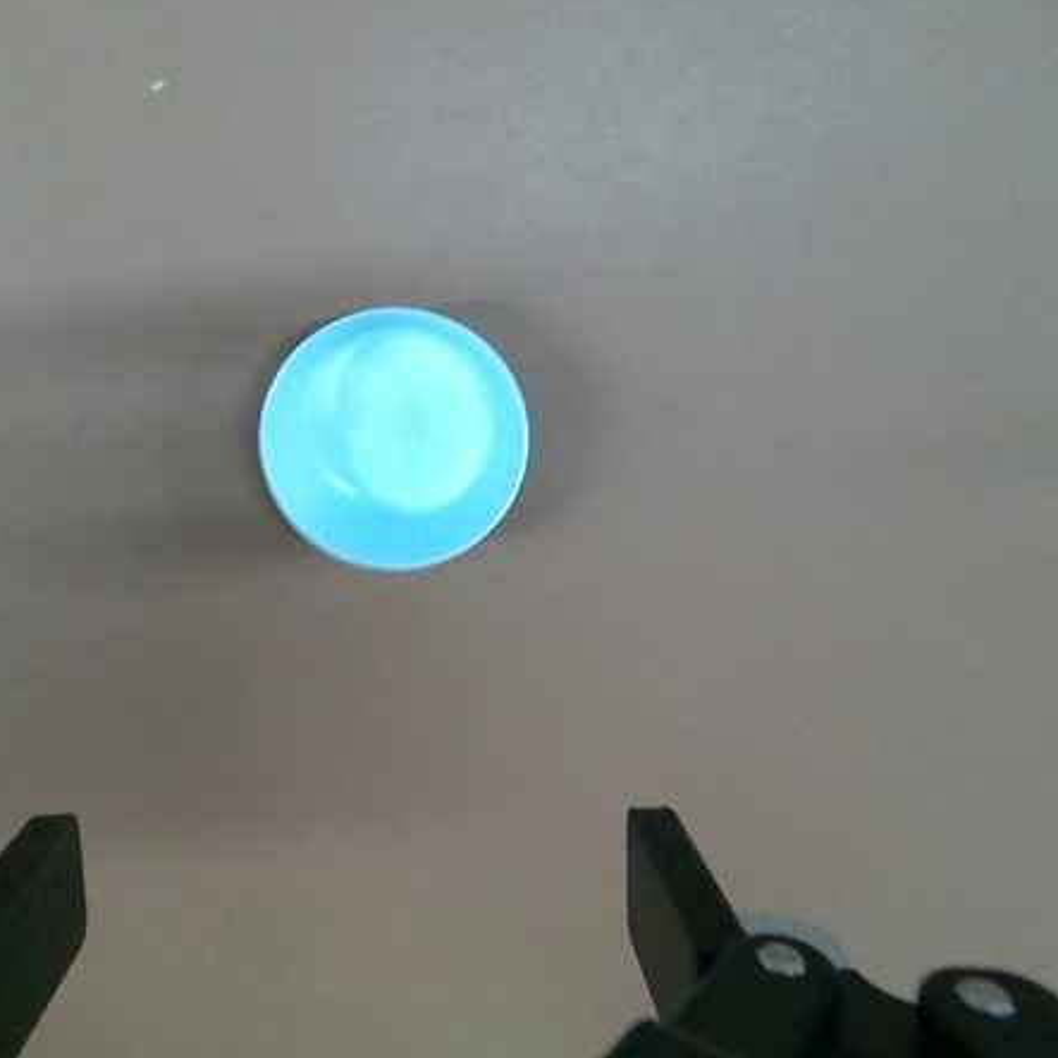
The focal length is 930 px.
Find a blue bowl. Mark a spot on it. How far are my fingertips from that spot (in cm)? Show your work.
Where the fingertips would meet: at (355, 827), depth ≈ 16.4 cm
Blue bowl: at (392, 438), depth ≈ 45.9 cm
Ahead = object depth − fingertip depth = 45.9 − 16.4 = 29.5 cm
Right of the fingertips ≈ -0.1 cm
Down from the fingertips ≈ -8.6 cm
Distance = √(ahead² + right² + down²) = √(29.5² + (-0.1)² + (-8.6)²) = 30.7 cm
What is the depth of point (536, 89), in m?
0.411
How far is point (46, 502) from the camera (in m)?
0.476
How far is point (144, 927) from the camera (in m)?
0.548
